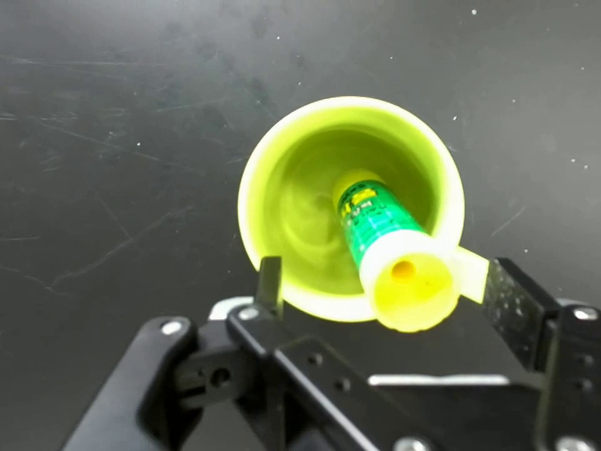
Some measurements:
Question: the depth at the lime mug at x=250, y=207?
Answer: Around 18.1cm

Question: Is it more than 70cm from the camera to the black table at x=87, y=188? Answer yes or no.
Answer: No

Question: Tell me how far into the scene the yellow cap at x=421, y=297 sits, measured from the camera.
Answer: Around 15.7cm

Question: What's the depth of pixel x=342, y=174 in this frame?
Answer: Around 25.0cm

Question: If I'm looking through this camera, how far away is pixel x=341, y=324?
Answer: Around 27.5cm

